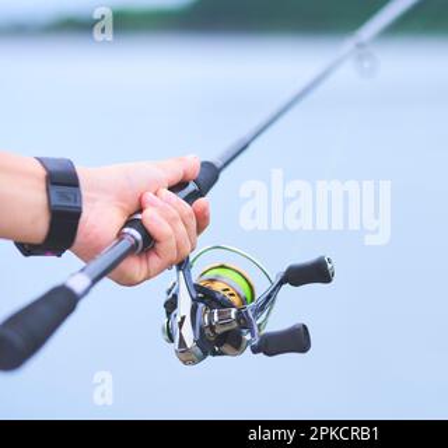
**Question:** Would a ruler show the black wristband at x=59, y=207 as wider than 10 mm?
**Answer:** yes

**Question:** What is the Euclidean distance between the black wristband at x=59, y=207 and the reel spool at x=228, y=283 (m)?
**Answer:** approx. 0.167 m

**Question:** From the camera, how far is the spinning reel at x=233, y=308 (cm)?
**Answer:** approx. 109.1 cm

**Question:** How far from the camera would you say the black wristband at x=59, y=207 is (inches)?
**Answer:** approx. 39.7 in

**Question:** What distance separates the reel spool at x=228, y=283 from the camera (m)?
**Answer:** approx. 1.133 m

